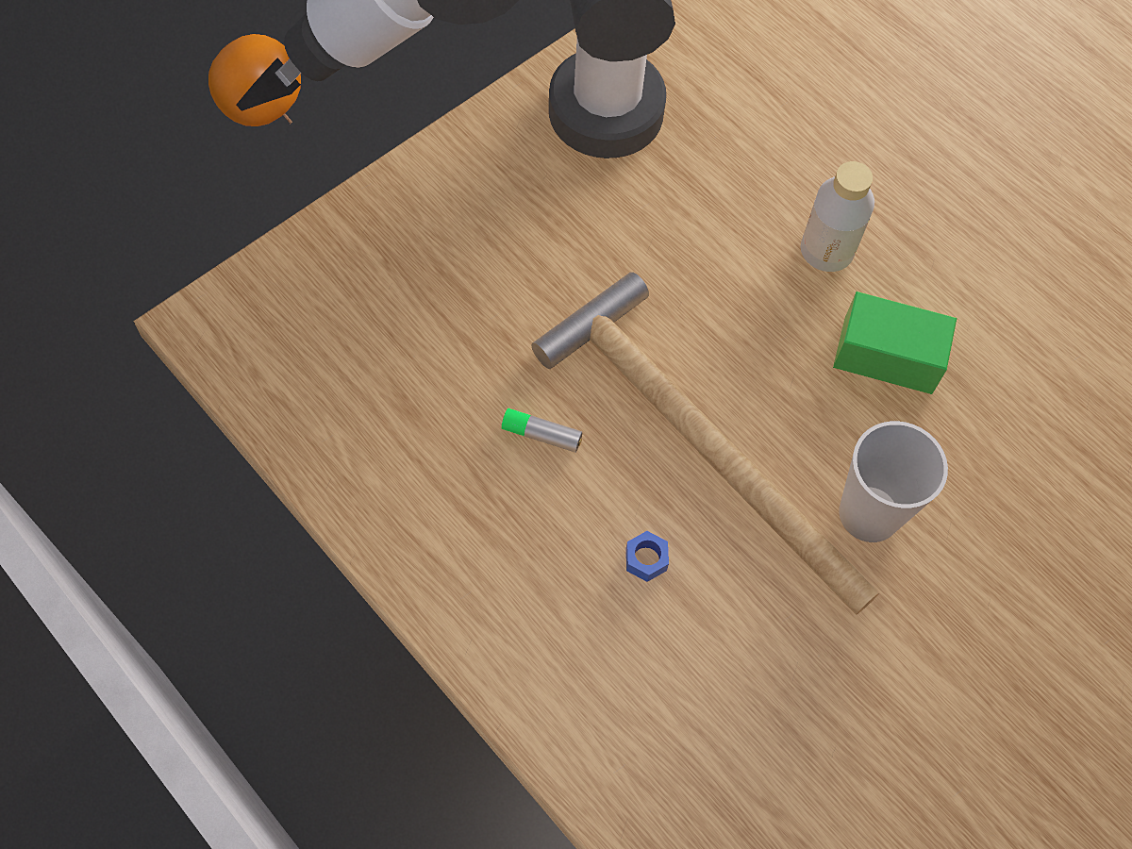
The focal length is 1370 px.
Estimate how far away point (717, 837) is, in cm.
99.8
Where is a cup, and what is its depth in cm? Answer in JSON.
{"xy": [893, 476], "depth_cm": 109.4}
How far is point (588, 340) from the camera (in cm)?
115.9
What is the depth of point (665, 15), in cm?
110.5
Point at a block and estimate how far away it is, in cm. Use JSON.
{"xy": [895, 342], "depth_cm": 112.8}
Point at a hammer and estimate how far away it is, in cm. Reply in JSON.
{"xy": [699, 431], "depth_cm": 111.2}
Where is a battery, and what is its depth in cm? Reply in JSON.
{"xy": [541, 430], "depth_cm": 111.6}
